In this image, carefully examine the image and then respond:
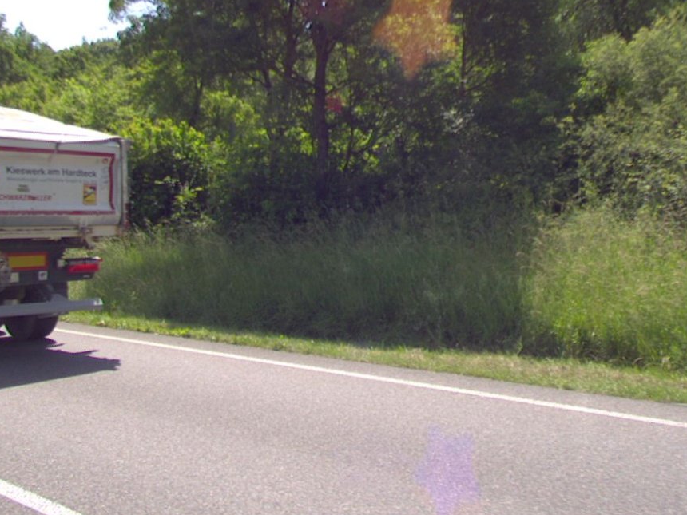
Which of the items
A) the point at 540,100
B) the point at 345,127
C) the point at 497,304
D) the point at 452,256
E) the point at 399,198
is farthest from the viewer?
the point at 345,127

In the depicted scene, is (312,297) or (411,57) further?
(411,57)

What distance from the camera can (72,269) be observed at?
7539mm

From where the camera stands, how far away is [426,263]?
13102mm

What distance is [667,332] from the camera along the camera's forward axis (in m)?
9.78

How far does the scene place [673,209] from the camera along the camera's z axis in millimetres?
12821

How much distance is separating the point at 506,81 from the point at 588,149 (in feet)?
11.6

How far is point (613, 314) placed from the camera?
1043cm

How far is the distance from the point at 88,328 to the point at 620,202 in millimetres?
8897

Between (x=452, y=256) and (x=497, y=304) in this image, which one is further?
(x=452, y=256)

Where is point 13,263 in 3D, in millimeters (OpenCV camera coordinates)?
(-2917, 43, 7050)

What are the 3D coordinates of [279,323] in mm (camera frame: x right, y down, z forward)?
(-1089, 1097, 13686)

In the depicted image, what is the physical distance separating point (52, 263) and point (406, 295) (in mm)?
6439

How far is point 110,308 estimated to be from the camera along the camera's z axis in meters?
8.64

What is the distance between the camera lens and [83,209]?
7.08 m

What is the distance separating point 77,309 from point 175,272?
1.09 m

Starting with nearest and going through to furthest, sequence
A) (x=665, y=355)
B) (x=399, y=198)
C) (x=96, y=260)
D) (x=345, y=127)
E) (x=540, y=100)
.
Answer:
(x=96, y=260) < (x=665, y=355) < (x=540, y=100) < (x=399, y=198) < (x=345, y=127)

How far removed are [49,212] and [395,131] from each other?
15.2 m

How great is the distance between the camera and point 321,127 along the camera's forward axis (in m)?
19.5

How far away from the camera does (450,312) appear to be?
11.9 metres

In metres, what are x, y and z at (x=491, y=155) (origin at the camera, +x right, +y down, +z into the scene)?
(3.08, -2.07, 16.49)

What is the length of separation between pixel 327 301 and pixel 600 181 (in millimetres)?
5647

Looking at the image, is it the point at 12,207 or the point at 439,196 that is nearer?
the point at 12,207
